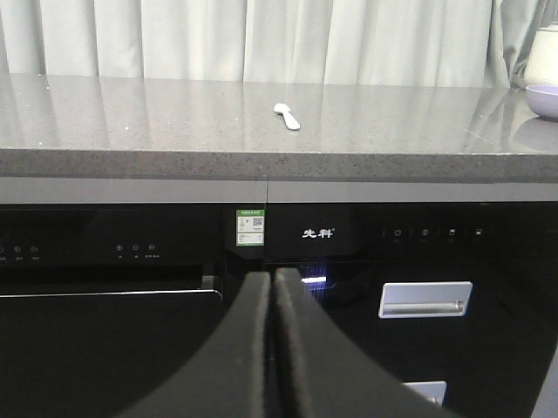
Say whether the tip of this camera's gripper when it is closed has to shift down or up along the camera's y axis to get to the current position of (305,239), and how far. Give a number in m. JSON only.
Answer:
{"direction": "down", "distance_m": 0.048}

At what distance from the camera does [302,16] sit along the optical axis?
1.15 m

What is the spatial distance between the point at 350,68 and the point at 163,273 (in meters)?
0.82

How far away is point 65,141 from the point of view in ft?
2.08

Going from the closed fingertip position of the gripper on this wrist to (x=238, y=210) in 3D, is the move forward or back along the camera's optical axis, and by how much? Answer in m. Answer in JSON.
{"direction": "forward", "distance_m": 0.552}

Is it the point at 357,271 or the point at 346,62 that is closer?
the point at 357,271

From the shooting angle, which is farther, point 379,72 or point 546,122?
point 379,72

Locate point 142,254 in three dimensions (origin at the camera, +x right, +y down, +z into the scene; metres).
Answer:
(-0.190, 0.095, 0.649)

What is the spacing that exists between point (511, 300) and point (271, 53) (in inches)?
32.55

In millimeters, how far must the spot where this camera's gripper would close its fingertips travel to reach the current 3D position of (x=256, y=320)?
31

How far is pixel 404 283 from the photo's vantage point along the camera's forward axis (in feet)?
2.35

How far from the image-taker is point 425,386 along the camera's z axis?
2.662ft

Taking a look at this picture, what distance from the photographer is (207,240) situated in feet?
2.26

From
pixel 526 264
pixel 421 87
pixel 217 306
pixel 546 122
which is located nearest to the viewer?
pixel 217 306

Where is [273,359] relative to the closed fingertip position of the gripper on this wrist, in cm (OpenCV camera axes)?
(0.1, 1.9, 0.7)

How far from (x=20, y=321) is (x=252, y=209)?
398mm

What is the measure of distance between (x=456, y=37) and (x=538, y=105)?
433mm

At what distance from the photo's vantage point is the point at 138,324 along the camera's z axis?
2.282ft

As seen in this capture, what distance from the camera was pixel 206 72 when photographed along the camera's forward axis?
46.89 inches

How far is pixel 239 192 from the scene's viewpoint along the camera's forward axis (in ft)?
2.17

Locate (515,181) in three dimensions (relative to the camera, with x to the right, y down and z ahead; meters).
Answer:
(0.389, -0.015, 0.690)

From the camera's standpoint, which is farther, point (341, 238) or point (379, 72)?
point (379, 72)

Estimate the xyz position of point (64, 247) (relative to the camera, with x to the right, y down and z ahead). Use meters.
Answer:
(-0.297, 0.082, 0.633)

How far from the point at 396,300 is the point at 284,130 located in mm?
342

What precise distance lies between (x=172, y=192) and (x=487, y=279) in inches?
21.23

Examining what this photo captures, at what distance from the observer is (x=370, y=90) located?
3.781 ft

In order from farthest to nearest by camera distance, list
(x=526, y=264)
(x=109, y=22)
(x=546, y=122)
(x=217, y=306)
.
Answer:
1. (x=109, y=22)
2. (x=546, y=122)
3. (x=526, y=264)
4. (x=217, y=306)
